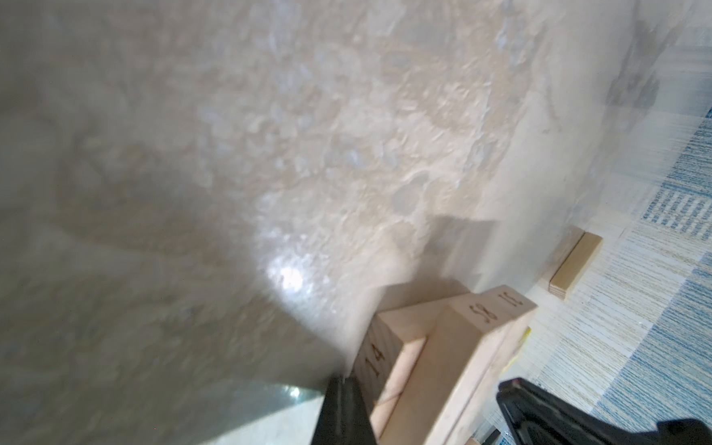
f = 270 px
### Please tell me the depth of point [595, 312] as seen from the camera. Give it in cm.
In this image, the depth of point [595, 312] is roughly 64.8 cm.

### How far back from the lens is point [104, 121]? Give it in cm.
Point [104, 121] is at a depth of 3.5 cm.

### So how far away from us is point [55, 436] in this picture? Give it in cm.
The range from the camera to point [55, 436] is 4.9 cm.

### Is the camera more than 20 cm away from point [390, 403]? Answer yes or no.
no

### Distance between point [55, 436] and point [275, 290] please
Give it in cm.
Measured in 3D, the distance from point [55, 436] to point [275, 290] is 4.5 cm.

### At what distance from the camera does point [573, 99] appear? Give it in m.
Relative to the camera, point [573, 99] sits at a depth of 0.125 m.

